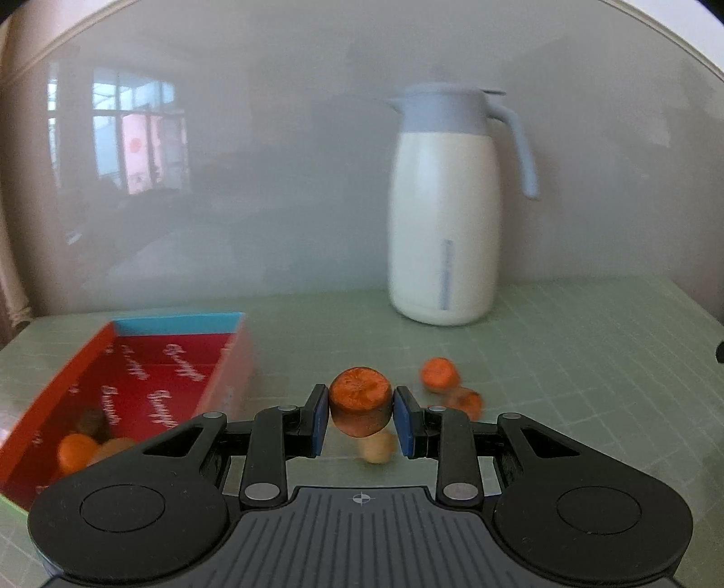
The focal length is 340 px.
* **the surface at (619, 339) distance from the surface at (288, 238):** 452 mm
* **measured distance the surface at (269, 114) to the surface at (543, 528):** 473 mm
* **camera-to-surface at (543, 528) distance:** 45 mm
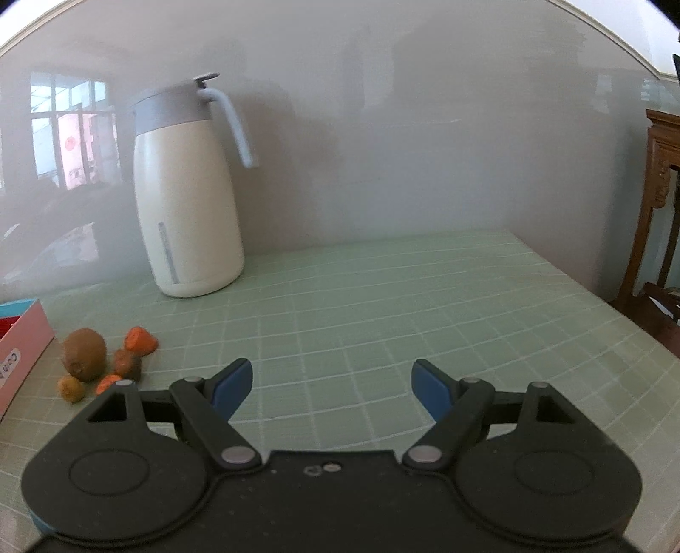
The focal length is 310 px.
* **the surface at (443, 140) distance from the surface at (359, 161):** 145 mm
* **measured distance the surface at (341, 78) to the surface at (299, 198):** 195 mm
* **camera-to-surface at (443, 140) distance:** 449 mm
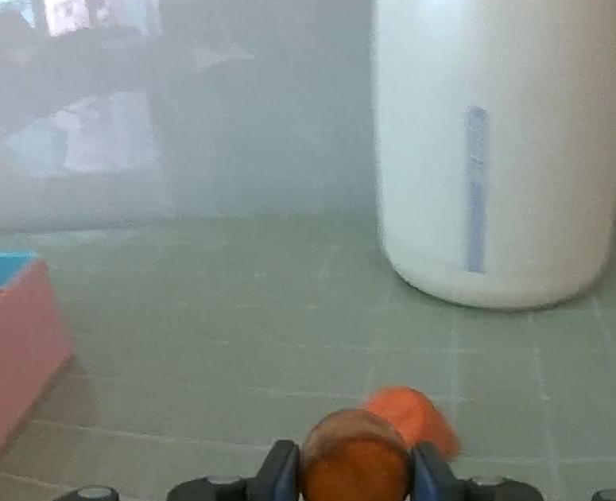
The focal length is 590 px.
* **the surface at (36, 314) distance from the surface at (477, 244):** 206 mm
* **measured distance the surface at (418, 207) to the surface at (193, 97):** 207 mm
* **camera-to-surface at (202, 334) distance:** 292 mm
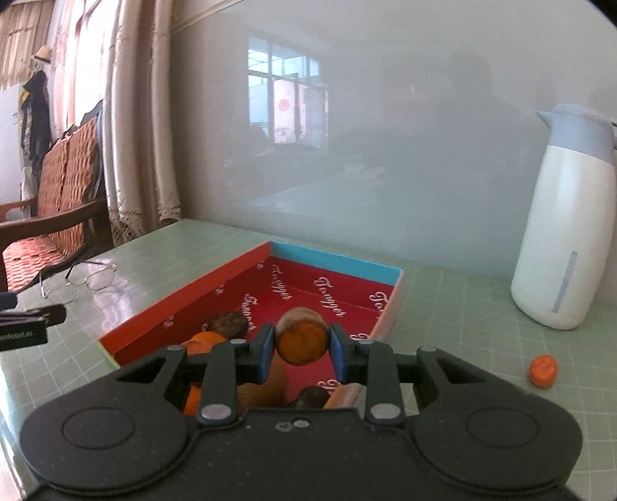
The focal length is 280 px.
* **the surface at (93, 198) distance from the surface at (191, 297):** 705 mm
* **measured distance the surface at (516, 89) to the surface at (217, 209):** 648 mm
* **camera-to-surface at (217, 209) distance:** 653 mm
